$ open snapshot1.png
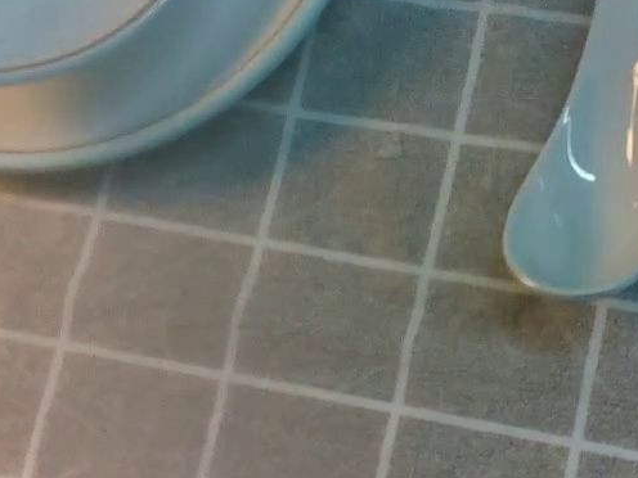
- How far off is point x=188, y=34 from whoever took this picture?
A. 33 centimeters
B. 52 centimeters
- A
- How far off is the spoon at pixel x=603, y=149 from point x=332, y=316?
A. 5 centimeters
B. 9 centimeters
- B
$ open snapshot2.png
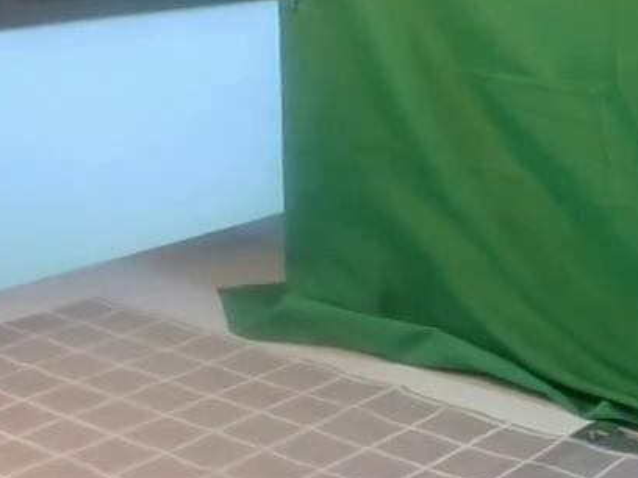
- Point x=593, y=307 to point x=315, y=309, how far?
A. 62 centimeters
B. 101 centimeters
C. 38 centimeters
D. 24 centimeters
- D
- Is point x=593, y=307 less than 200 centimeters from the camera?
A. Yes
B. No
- A
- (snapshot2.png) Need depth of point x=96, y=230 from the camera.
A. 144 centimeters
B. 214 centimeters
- B
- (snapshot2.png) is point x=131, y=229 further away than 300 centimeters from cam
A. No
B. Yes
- A
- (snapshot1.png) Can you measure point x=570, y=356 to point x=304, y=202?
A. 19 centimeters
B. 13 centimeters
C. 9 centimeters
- C
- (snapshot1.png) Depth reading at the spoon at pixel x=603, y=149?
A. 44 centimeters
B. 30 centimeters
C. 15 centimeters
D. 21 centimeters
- B
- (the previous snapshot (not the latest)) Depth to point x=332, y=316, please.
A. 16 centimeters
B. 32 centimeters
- B
